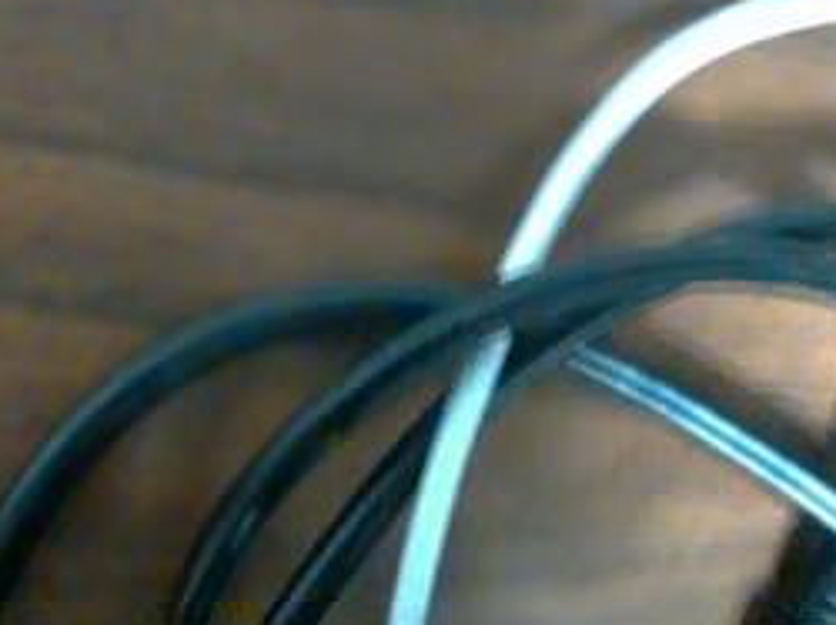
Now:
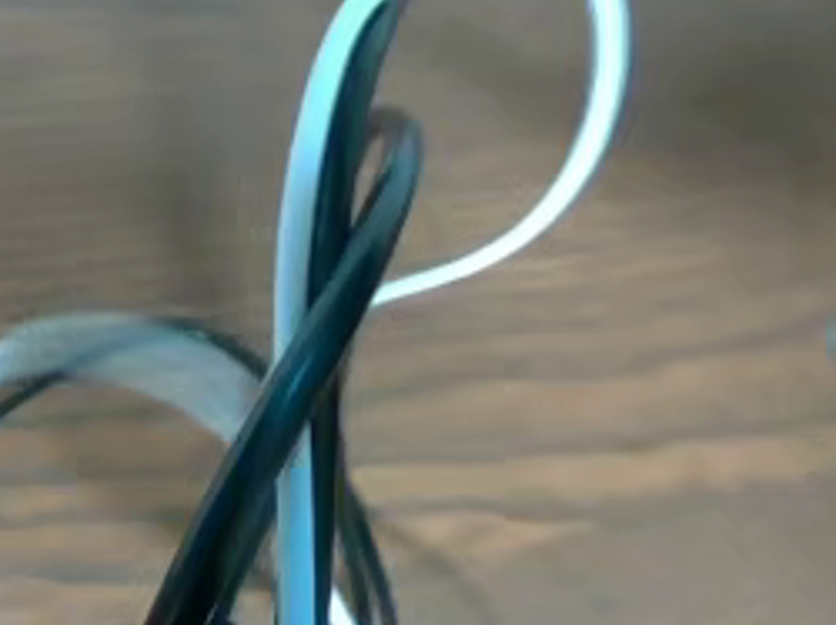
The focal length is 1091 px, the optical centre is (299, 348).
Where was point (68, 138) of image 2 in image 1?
out of view
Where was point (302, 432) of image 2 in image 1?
moved
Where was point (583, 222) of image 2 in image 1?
out of view
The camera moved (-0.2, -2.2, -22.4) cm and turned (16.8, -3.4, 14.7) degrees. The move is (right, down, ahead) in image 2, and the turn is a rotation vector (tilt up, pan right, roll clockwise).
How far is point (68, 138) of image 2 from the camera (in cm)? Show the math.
Match in image 1: out of view, so can't triangulate
Estimated depth ≈ 33.6 cm
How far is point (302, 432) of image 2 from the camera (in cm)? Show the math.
Match in image 1: it moved, so can't triangulate
Estimated depth ≈ 8.9 cm
